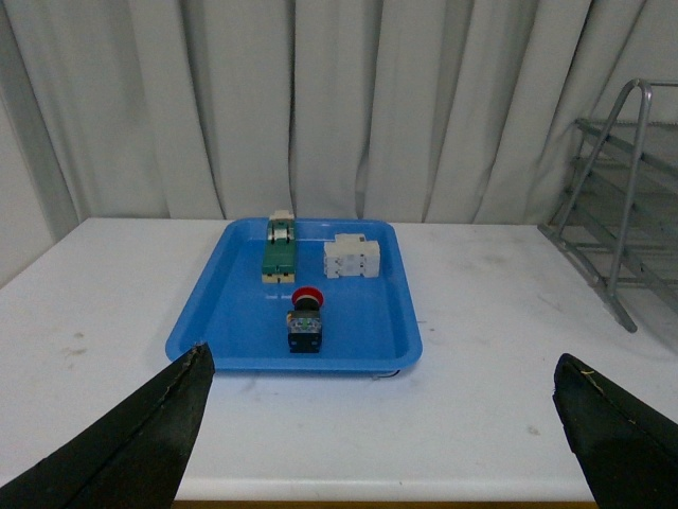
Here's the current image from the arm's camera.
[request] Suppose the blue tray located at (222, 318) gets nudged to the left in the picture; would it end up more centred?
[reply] no
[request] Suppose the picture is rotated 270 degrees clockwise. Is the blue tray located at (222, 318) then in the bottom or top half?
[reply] bottom
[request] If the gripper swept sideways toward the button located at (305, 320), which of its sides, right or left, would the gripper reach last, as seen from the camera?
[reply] left
